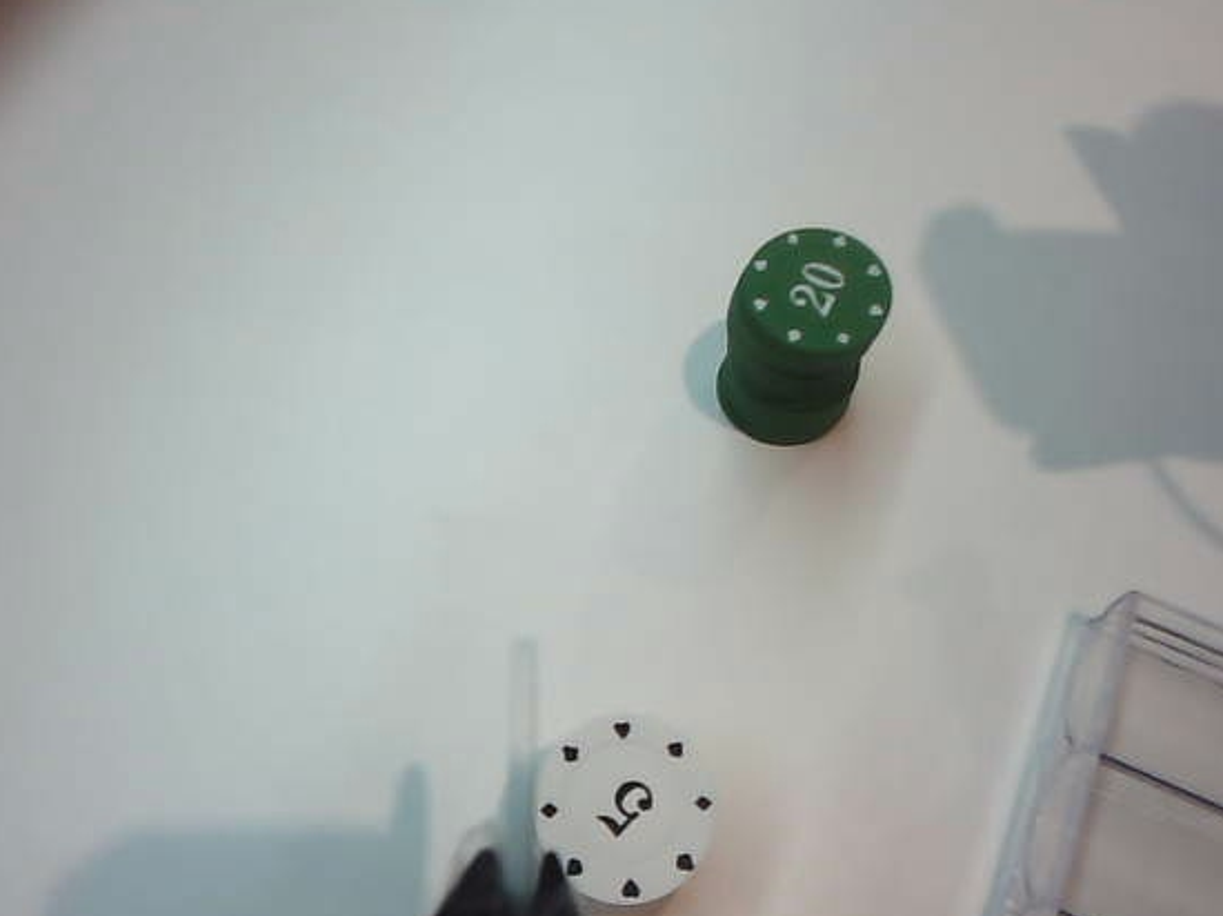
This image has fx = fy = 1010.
The estimated width of the chip at x=623, y=803 is 3.6 cm.
In camera coordinates, the chip at x=623, y=803 has a depth of 21.2 cm.
